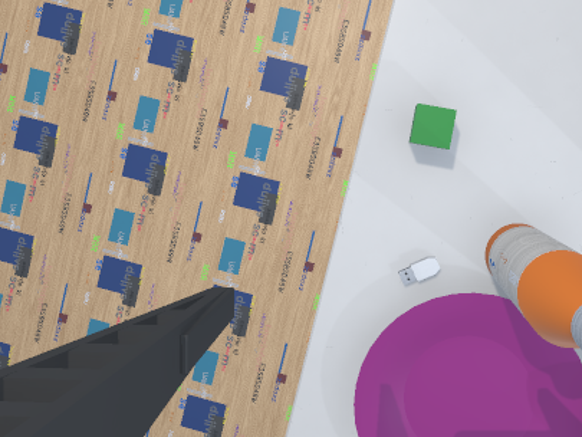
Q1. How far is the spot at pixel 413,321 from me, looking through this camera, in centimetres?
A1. Estimated at 36.3 centimetres.

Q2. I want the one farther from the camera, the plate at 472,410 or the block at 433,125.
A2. The plate sits farther back.

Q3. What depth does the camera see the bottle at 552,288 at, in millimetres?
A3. I'd estimate 229 millimetres.

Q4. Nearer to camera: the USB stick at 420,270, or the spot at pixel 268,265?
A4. The closer one is the USB stick at 420,270.

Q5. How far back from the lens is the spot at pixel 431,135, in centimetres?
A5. Approximately 32.0 centimetres.

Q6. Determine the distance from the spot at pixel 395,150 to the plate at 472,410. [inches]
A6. I get 9.1 inches.

